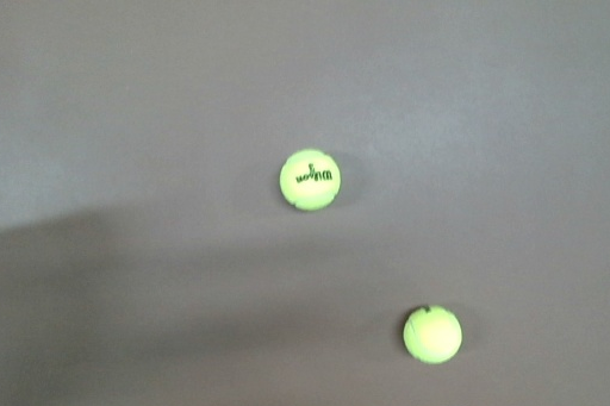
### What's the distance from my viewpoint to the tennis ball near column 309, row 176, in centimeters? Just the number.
49.9

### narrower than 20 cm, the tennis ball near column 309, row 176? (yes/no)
yes

